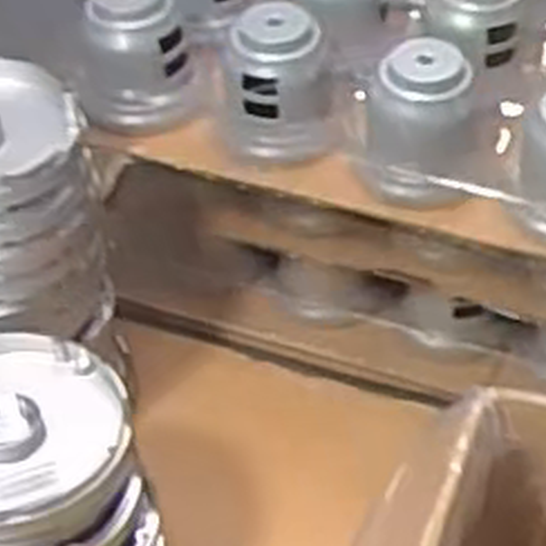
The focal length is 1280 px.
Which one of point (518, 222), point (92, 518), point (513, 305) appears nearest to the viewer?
point (92, 518)

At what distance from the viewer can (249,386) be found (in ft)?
3.179

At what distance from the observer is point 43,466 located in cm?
71.2

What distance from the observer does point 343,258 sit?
3.122ft

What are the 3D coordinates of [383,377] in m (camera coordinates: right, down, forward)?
(0.084, 0.079, 0.971)

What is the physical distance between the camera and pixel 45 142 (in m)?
0.804

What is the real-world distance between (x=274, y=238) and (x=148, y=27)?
0.179 metres

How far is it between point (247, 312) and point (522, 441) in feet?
1.201

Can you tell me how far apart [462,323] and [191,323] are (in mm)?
216

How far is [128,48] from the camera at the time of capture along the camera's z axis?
2.887ft

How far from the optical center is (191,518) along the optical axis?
3.020 feet

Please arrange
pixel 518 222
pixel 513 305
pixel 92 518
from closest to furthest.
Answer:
pixel 92 518
pixel 518 222
pixel 513 305

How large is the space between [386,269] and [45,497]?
34.6 centimetres

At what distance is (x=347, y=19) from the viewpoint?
915 mm

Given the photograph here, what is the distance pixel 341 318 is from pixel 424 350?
0.069 m

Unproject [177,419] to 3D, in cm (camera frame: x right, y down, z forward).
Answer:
(-7.1, 11.0, 96.0)

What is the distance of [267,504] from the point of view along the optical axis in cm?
90.2

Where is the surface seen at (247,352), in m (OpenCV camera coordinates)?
(-0.020, 0.062, 1.008)

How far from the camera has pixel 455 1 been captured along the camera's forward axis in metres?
0.885

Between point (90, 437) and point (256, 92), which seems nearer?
point (90, 437)

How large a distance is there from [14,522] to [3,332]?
0.472 feet

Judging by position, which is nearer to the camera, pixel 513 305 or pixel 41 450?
pixel 41 450

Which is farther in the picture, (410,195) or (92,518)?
(410,195)
